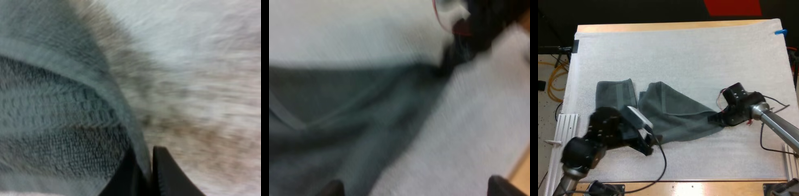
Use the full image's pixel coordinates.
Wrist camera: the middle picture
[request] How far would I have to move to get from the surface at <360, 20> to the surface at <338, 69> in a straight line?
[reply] ~10.1 centimeters
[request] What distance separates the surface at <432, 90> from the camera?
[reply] ~38.7 centimeters
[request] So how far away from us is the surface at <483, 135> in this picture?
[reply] ~37.9 centimeters
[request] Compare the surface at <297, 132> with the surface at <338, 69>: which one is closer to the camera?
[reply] the surface at <297, 132>
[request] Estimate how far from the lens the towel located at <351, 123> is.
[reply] ~32.9 centimeters
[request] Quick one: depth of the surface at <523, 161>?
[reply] ~38.0 centimeters
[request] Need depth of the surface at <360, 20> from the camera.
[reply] ~40.7 centimeters
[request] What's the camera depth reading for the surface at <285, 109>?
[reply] ~31.6 centimeters
